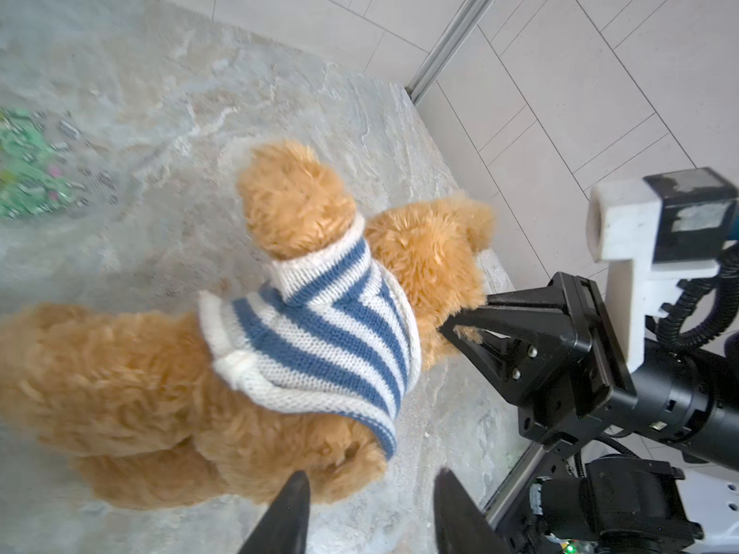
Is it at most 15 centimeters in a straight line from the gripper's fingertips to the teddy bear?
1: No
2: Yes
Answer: 2
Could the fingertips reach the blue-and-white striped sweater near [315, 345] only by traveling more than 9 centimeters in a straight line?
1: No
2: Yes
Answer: 1
